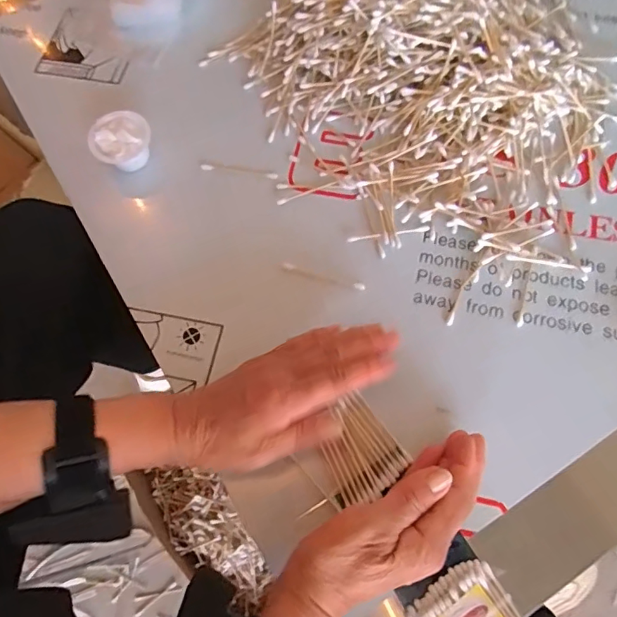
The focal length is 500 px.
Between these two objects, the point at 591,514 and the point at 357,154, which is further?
the point at 357,154

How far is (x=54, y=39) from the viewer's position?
51.1 cm

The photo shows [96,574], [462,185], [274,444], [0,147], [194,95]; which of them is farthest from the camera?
[0,147]

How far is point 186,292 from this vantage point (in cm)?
41.8

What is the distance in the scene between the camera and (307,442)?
31.4 centimetres

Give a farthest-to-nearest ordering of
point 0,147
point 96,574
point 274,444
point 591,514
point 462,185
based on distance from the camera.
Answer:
1. point 0,147
2. point 96,574
3. point 462,185
4. point 591,514
5. point 274,444

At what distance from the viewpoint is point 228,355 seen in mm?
394

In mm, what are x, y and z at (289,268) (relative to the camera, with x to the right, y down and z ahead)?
(-16, -34, 415)

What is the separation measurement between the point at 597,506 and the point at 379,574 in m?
0.18

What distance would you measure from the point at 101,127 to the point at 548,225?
39.5 cm

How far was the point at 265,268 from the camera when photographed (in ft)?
1.36

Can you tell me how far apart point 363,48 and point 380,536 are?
0.39 meters

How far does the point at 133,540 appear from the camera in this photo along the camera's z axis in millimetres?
745

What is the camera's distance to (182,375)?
39.1cm

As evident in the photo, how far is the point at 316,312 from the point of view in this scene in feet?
1.33

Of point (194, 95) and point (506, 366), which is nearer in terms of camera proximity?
point (506, 366)

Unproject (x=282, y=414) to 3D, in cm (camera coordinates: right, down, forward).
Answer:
(-1.6, 6.6, 30.8)

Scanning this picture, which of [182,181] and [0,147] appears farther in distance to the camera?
[0,147]

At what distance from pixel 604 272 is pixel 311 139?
0.903 feet

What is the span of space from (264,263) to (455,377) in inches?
7.08

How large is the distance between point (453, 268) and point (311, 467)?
19.8cm

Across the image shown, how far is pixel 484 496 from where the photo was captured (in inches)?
13.95

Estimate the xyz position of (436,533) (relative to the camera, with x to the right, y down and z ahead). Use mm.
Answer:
(74, 130, 286)
